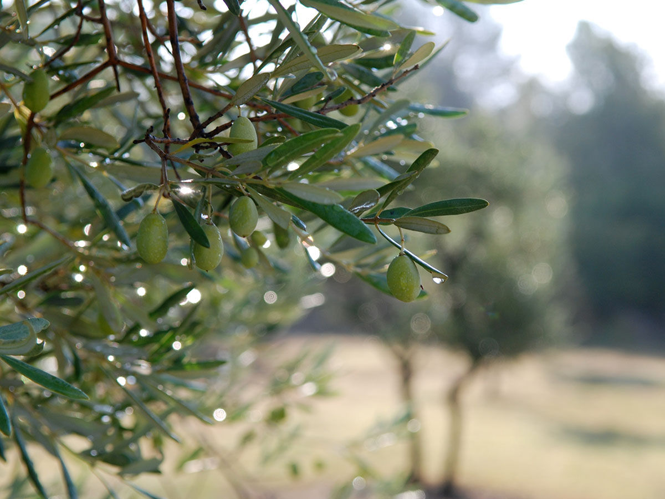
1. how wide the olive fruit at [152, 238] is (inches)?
Approximately 0.5 in.
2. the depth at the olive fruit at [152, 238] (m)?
I'd estimate 0.391 m.
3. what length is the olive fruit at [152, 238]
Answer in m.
0.023 m end to end.
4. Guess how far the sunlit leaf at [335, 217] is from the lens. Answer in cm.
36.8 cm, roughly.
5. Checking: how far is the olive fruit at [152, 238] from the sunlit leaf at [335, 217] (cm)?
Looks like 8.5 cm.
